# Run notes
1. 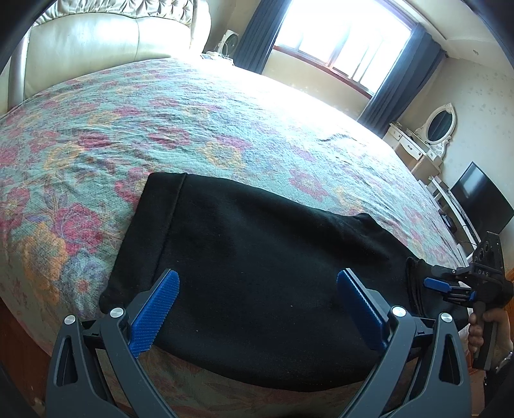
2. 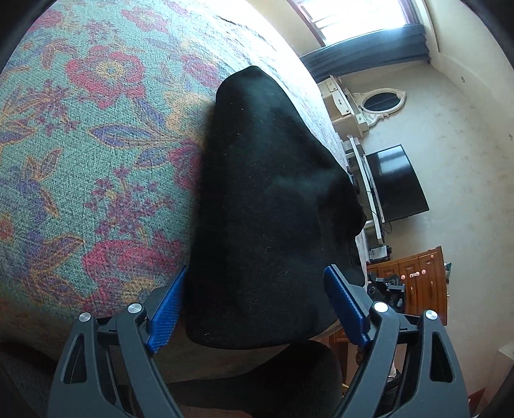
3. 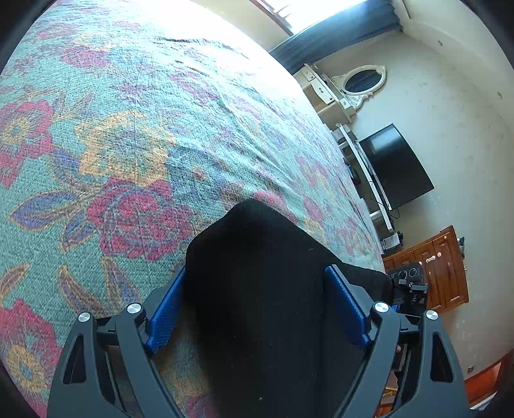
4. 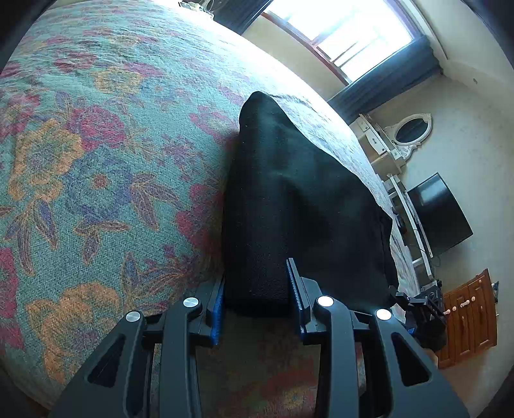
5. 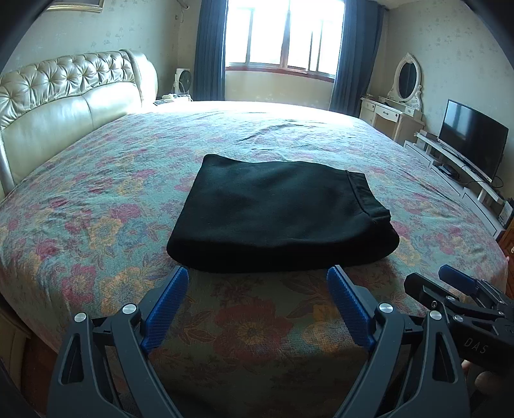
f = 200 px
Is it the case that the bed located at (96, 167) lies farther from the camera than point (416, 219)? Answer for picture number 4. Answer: no
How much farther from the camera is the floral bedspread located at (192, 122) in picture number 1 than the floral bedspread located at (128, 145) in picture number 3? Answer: 0.231 m
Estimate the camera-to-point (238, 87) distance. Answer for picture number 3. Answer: 0.313 m
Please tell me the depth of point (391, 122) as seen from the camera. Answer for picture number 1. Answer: 2.352 m
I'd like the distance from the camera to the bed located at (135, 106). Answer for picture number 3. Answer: 0.122 m
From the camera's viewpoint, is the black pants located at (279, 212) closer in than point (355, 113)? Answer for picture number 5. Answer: yes
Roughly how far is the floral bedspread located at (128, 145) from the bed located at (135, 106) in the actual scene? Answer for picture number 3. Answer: 0.047 m
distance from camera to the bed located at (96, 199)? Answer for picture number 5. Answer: 0.304 m
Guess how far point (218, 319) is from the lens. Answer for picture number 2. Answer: 0.094 m
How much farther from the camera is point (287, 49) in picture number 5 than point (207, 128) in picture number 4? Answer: 2.067 m
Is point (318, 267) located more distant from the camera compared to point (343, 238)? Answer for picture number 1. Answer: no
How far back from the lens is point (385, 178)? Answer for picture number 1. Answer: 0.593 m
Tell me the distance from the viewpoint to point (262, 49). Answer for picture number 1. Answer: 2.054 m
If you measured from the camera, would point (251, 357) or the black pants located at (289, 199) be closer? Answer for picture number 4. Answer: point (251, 357)
